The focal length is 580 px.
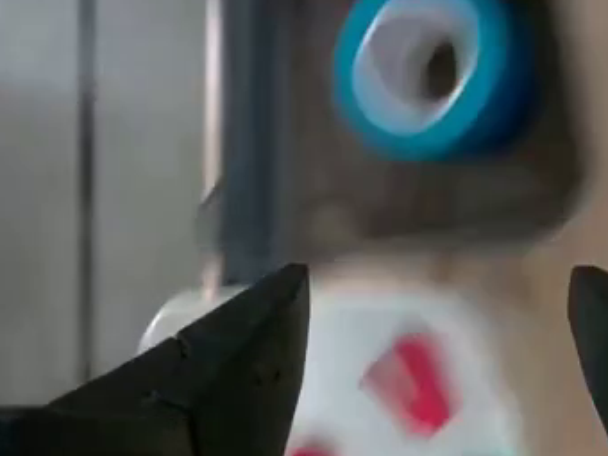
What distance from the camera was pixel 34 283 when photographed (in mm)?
2042

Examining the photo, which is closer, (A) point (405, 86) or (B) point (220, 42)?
(A) point (405, 86)

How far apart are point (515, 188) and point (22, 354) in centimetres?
217.4

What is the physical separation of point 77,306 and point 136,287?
0.278m

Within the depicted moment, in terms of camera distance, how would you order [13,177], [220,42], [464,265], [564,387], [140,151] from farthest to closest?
[13,177] → [140,151] → [220,42] → [464,265] → [564,387]

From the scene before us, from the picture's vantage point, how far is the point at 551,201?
21.6cm

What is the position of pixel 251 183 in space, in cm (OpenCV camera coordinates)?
(-2.2, -2.0, 25.8)

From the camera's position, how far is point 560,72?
21.0 cm

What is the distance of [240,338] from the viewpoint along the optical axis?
0.254 ft

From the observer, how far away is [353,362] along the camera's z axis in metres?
0.274

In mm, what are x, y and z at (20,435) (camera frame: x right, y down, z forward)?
(-17, 12, 38)

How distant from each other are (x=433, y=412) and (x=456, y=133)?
0.131m

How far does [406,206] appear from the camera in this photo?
253 millimetres

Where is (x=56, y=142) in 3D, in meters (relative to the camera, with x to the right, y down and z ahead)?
(-0.766, -0.273, 1.949)

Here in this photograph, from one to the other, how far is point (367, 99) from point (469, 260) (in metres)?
0.085

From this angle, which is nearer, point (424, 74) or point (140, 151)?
point (424, 74)

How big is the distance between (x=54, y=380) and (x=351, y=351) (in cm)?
195.7

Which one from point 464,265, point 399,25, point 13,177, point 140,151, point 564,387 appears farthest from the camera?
point 13,177

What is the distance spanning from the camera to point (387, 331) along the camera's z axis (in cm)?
26.3

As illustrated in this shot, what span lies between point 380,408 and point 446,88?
151 millimetres

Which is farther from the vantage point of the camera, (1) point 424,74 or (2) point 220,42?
(2) point 220,42

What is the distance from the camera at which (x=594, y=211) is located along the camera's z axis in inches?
8.15

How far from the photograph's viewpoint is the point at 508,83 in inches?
7.07
